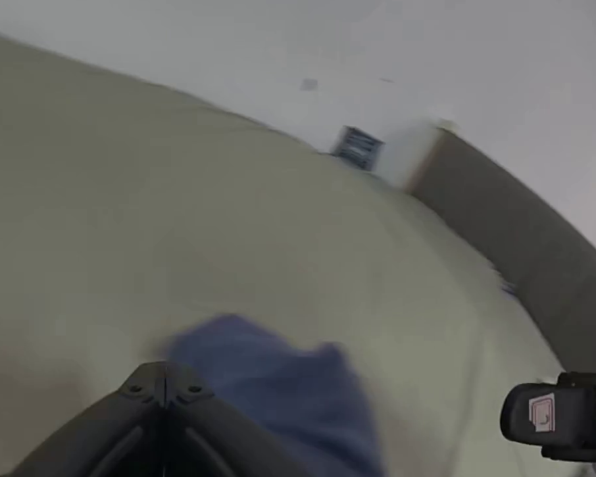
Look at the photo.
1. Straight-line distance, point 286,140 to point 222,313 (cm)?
86.8 cm.
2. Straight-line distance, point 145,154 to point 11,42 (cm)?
62.5 cm.
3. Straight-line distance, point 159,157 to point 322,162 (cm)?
65.9 cm.
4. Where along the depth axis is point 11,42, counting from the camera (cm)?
66.7 cm.
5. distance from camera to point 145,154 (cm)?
53.7 cm.
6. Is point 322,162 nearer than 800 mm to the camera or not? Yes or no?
No.
